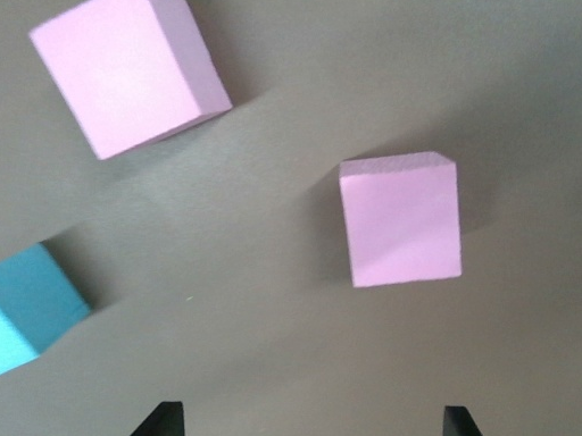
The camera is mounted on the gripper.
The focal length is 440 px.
### Which way would a fan aimed from the blue block near 28,302 at the pink matte foam cube near 125,55 push the air, right or left as seen by the camera?
Right.

### For someone behind the camera facing the same way, is the blue block near 28,302 on their left-hand side?
Yes.

### If the pink matte foam cube near 125,55 were pushed to the left in the image, would it end up nearer the photo's centre?
No.

